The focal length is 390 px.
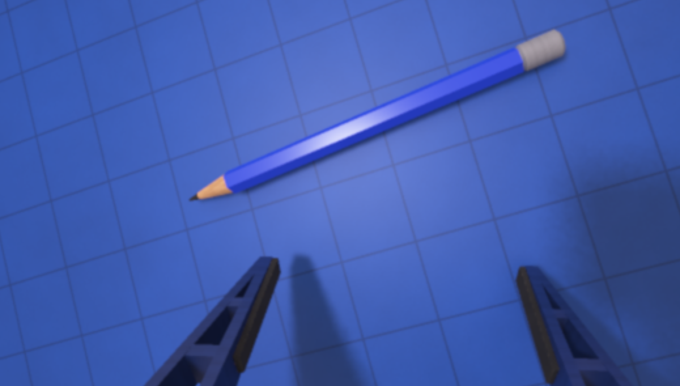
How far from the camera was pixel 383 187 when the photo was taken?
134 millimetres

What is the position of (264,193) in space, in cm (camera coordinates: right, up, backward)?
(-2.6, 0.0, -14.8)

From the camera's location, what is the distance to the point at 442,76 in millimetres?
128

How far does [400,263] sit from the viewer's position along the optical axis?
13.3cm

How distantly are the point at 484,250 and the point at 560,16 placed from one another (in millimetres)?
80

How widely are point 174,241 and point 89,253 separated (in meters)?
0.037

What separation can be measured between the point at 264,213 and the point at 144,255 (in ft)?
0.168

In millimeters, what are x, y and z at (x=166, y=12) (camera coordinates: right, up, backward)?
(-64, 69, -160)

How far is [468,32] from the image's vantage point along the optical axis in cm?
12.5

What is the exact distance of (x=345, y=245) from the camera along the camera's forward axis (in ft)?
0.454

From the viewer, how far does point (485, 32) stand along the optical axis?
0.124 metres

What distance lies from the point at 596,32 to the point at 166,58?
0.154 meters

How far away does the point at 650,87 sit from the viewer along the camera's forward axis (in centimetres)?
10.8

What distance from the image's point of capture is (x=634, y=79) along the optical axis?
0.360 feet

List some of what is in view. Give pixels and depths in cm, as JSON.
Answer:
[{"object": "pencil", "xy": [390, 114], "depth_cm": 12.5}]
